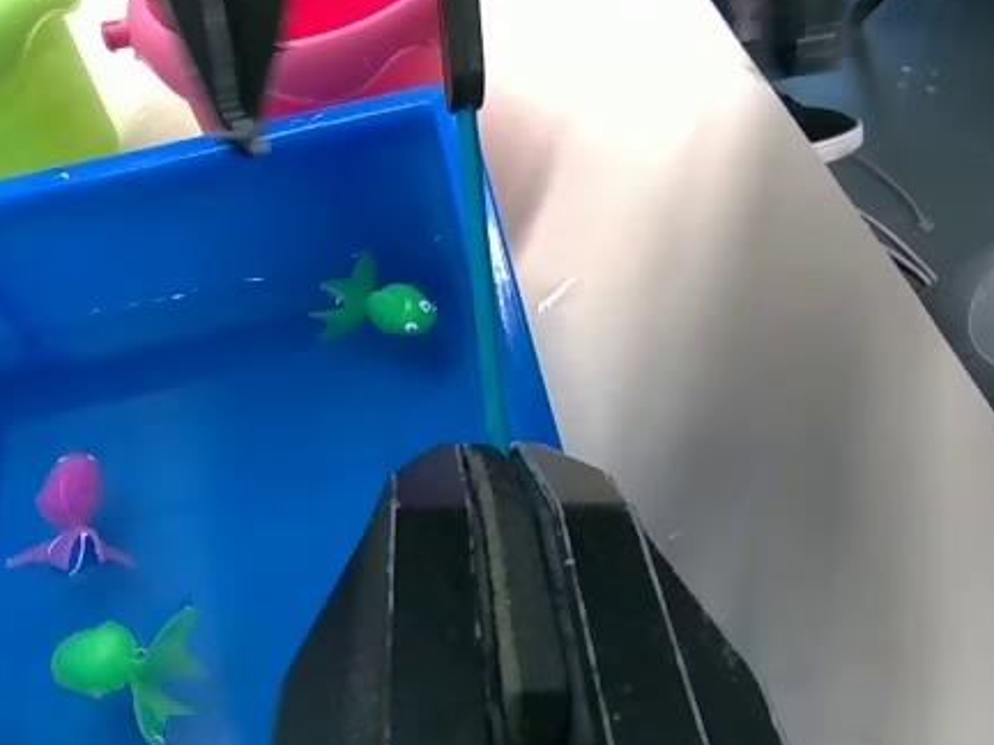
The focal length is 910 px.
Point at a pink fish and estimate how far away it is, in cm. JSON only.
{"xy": [67, 500], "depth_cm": 25.6}
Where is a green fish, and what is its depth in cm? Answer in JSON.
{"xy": [399, 309], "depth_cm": 28.7}
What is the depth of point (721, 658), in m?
0.06
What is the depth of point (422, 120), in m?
0.26
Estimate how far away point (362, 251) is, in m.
0.29
